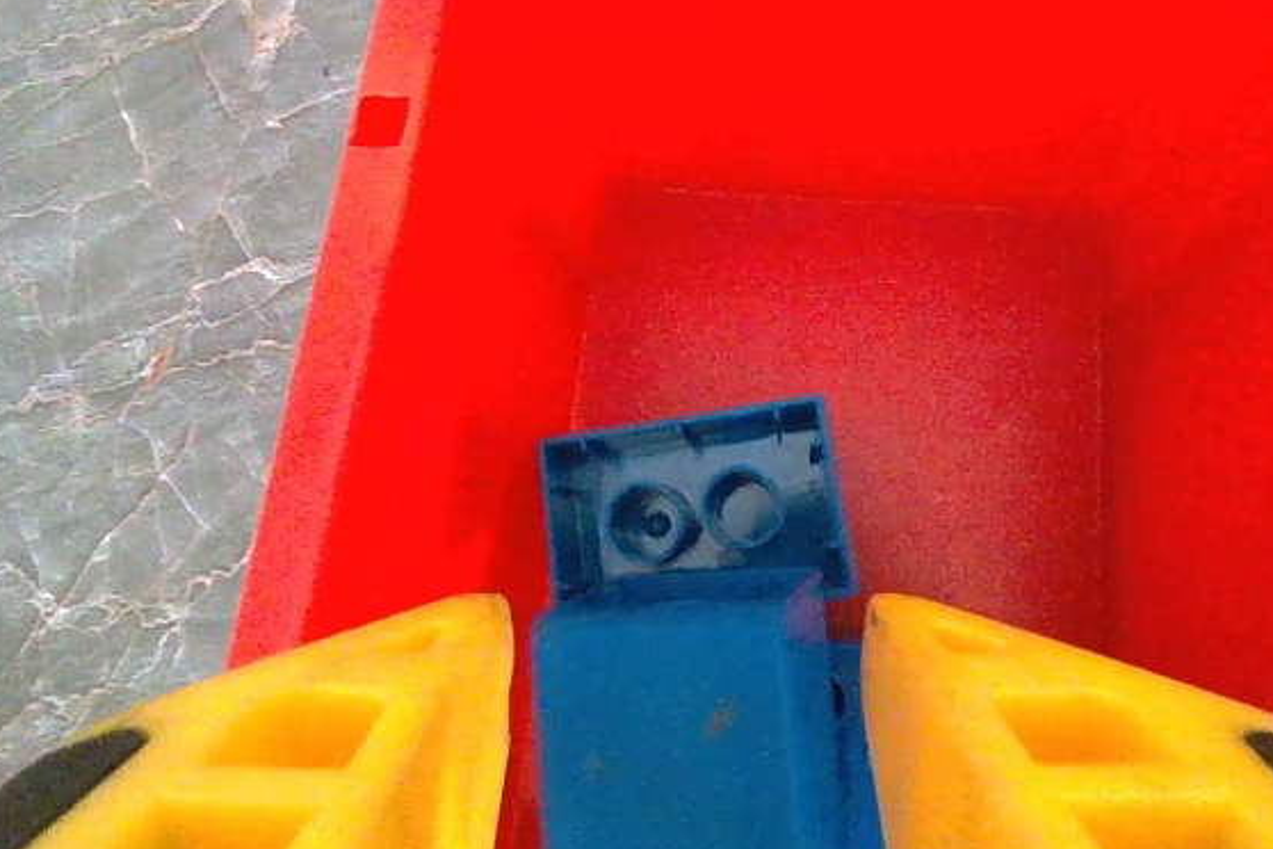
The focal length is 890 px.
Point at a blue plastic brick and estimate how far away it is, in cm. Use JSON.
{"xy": [715, 491], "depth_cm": 14.3}
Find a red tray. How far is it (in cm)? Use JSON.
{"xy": [1025, 174], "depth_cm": 15.4}
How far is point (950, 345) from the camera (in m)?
0.166
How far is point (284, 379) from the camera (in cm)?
18.7
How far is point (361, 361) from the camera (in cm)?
9.9
